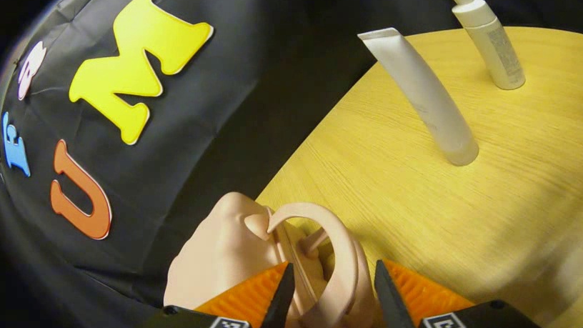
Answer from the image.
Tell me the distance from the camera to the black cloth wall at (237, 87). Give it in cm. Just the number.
41.9

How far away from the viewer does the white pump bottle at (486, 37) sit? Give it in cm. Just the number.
12.3

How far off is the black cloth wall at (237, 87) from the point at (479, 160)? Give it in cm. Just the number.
42.2

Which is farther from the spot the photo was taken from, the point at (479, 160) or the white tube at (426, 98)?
point at (479, 160)

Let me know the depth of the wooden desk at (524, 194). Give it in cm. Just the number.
10.7

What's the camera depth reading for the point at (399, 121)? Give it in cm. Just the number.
30.1

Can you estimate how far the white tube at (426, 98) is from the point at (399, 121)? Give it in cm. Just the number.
17.7

